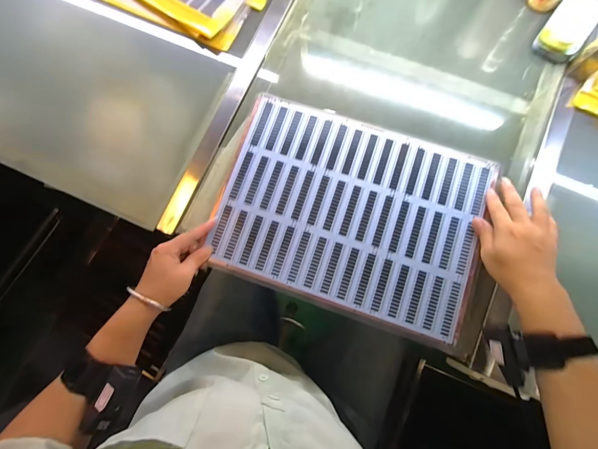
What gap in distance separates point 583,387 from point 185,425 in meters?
0.383

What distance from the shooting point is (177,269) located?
0.407 m

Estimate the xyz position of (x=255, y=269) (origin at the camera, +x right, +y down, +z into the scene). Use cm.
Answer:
(-6.6, 6.8, 44.5)

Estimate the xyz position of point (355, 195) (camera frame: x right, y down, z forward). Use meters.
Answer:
(0.088, -0.046, 0.463)

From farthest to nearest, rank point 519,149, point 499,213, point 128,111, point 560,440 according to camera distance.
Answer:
point 128,111, point 519,149, point 499,213, point 560,440

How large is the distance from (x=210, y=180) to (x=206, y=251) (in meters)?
0.114

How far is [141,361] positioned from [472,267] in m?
0.816

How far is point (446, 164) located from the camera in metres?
0.468

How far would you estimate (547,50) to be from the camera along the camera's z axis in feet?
1.580

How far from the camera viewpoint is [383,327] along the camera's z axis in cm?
42.7

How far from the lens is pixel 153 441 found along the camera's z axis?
0.233 meters

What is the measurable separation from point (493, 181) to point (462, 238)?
10.7cm

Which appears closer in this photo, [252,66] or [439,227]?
[439,227]

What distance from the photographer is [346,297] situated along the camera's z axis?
1.431ft

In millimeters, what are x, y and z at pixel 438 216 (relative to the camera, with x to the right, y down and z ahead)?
(215, -13, 454)

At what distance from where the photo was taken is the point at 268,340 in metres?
0.610

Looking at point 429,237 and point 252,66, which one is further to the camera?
point 252,66

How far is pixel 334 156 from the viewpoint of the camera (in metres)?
0.475

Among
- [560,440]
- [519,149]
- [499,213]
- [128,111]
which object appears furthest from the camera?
[128,111]

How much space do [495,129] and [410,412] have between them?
0.867 meters

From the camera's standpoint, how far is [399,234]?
451 mm

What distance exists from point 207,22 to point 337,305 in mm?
512

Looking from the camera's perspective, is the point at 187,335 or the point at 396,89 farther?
the point at 187,335
